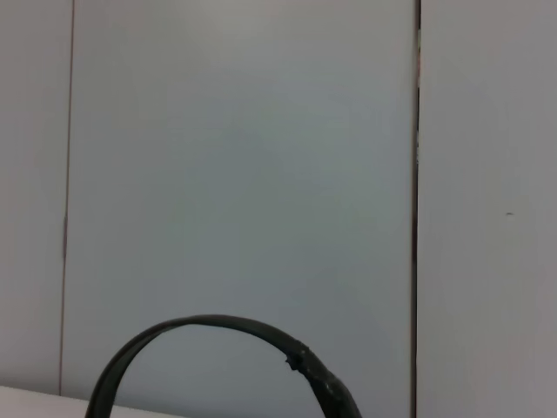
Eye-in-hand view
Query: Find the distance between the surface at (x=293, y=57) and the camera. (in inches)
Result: around 20.1 inches
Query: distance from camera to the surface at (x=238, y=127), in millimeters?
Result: around 535 millimeters
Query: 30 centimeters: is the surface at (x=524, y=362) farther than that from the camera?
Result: yes
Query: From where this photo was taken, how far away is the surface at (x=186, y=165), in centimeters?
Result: around 55.8 centimeters
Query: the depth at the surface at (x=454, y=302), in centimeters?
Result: around 43.5 centimeters
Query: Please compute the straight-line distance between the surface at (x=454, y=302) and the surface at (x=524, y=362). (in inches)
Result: around 2.6 inches
